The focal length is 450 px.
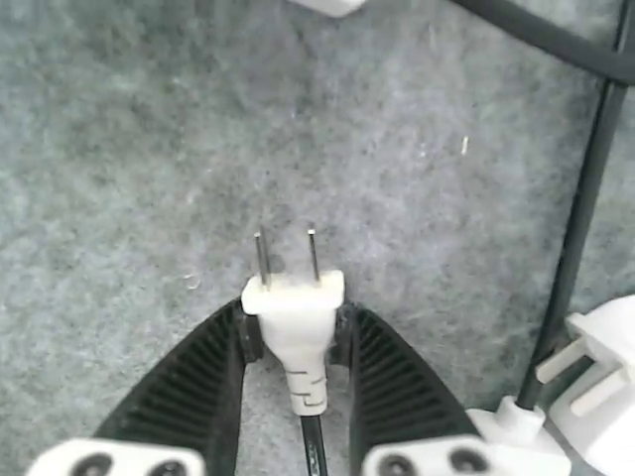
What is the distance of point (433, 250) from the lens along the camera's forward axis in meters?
0.11

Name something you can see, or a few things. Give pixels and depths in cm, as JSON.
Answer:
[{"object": "white two-prong plug", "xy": [293, 303], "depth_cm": 10.6}]

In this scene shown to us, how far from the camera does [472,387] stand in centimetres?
12.8

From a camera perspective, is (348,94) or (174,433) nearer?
(174,433)

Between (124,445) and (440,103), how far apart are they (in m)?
0.09

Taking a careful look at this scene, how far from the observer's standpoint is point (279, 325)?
0.11m

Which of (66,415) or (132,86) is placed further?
(66,415)

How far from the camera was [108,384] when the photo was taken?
0.12 m

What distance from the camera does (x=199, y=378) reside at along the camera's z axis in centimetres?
9.2

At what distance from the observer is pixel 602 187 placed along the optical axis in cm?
11.2

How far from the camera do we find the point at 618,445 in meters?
0.11

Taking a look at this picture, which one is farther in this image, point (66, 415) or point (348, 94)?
point (66, 415)

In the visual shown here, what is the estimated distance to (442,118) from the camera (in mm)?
104

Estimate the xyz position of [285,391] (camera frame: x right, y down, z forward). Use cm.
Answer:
(-1.2, 4.3, 12.5)

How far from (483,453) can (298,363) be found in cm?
5.0

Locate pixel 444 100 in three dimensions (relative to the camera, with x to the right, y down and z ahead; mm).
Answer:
(27, -32, 103)

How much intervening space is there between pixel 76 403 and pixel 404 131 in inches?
4.46

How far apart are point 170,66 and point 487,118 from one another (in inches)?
2.85
